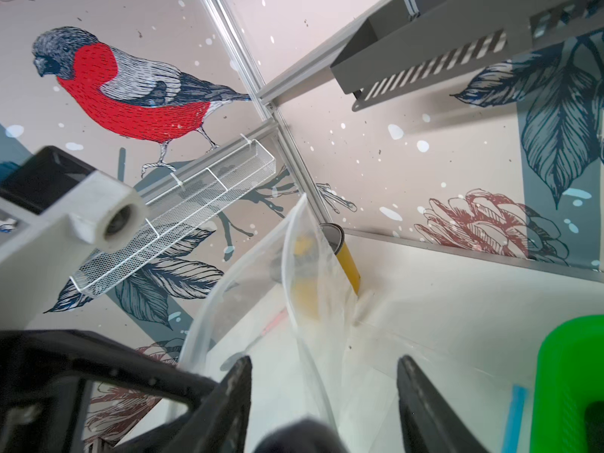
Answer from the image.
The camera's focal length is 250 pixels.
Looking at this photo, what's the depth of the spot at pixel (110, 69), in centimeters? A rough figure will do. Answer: about 55 centimeters
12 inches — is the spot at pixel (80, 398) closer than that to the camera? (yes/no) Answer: yes
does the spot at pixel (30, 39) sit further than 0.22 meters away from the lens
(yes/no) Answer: yes
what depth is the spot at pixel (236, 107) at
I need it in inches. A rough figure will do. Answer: about 27 inches
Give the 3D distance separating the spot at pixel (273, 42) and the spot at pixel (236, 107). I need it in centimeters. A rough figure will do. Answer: about 18 centimeters
